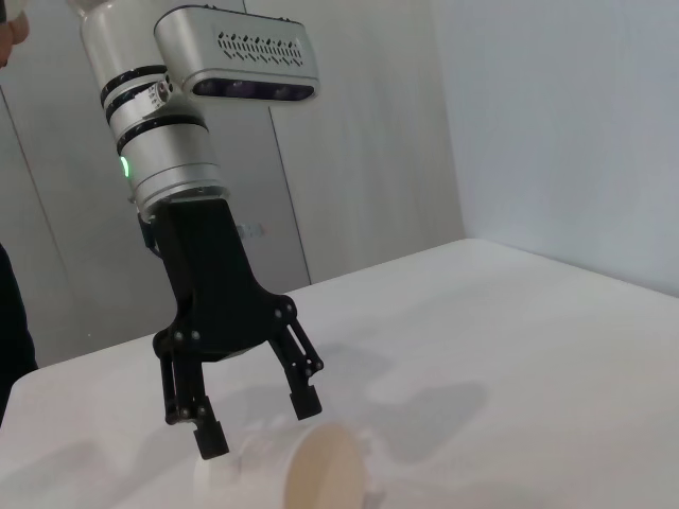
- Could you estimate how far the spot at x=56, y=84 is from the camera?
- ~1.54 metres
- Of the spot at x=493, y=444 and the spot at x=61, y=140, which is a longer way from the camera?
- the spot at x=61, y=140
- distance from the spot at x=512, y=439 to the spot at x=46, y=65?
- ~1.48 metres
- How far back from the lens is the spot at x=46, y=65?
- ~1.52 metres
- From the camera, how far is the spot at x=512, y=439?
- ~0.42 metres
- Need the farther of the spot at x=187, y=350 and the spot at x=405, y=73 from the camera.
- the spot at x=405, y=73
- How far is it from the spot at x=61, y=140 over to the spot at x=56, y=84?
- ~0.13 metres
